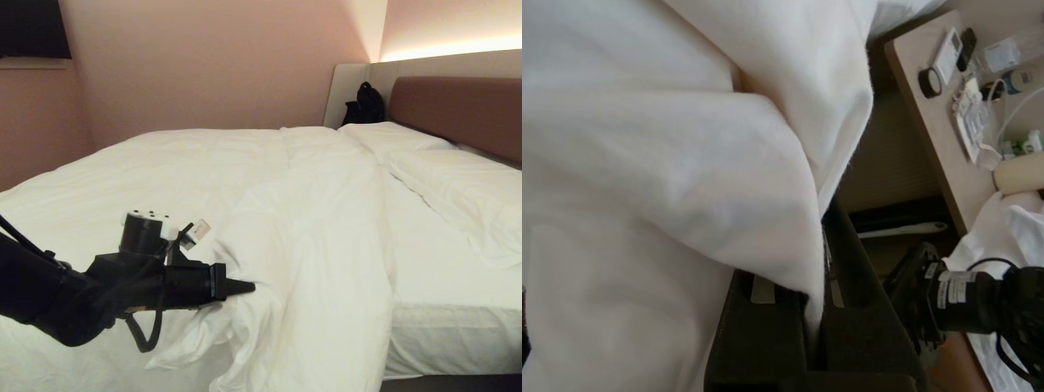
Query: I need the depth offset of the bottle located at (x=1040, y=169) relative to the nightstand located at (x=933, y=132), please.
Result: The bottle located at (x=1040, y=169) sits 4.9 in further back.
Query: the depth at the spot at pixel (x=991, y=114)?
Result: Depth: 37.8 in.
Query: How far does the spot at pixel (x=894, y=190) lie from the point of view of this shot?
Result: It's 36.2 in away.
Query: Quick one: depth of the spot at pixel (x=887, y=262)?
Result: 37.2 in, roughly.
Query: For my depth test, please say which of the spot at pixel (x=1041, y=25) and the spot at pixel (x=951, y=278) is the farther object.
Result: Probably the spot at pixel (x=1041, y=25).
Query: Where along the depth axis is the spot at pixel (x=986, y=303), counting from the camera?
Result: Estimated at 20.6 in.
